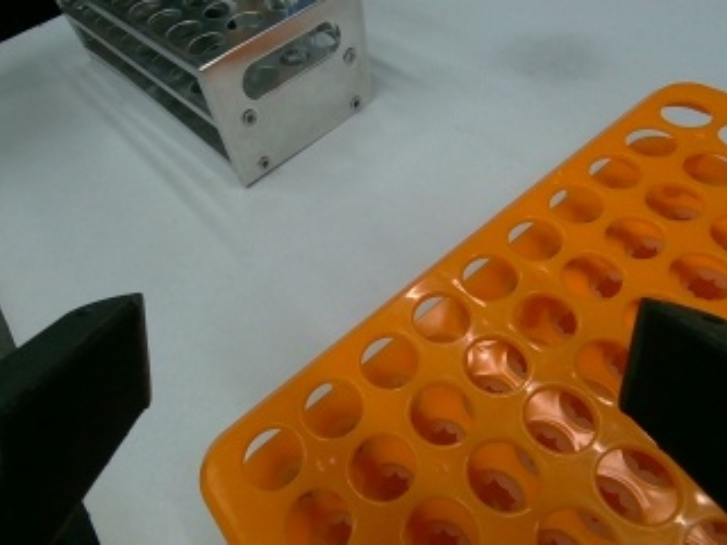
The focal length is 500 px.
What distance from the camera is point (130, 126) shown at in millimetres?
335

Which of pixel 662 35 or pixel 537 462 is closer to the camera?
pixel 537 462

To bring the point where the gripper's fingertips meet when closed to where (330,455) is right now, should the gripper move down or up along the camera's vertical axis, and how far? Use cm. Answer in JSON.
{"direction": "down", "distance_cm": 4.5}

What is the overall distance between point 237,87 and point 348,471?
0.621 ft

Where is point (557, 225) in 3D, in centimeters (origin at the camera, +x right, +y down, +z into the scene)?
(6.7, -1.6, 17.5)

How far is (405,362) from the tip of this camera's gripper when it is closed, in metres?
0.05

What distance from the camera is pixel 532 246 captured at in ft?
0.58

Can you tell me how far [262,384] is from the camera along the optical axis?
0.21 meters

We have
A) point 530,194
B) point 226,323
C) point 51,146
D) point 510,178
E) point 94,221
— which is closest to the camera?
point 530,194

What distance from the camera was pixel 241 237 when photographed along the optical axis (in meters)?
0.26

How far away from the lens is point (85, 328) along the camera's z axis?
0.241ft

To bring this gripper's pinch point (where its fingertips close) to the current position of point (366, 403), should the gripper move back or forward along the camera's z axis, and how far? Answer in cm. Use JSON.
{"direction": "forward", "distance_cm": 3.4}

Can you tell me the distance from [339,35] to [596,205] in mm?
166

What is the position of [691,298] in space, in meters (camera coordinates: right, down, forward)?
(0.098, 0.008, 0.153)

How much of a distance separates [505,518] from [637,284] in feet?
0.27

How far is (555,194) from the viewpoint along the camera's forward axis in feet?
0.61

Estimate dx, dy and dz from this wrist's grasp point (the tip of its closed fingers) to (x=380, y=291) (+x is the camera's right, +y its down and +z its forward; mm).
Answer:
(6, 2, 114)

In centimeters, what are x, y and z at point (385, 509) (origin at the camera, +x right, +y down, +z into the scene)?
(0.5, 6.2, 12.9)

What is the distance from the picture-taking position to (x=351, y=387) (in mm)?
151

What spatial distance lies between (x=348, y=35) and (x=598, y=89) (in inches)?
5.76

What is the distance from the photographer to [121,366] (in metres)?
0.08

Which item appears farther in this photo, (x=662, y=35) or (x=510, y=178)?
(x=662, y=35)

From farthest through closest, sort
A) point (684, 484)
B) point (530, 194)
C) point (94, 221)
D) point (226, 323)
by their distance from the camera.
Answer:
point (94, 221), point (226, 323), point (530, 194), point (684, 484)

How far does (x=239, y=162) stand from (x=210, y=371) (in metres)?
0.12

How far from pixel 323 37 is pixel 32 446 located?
0.26m

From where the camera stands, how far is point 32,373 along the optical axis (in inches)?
2.40
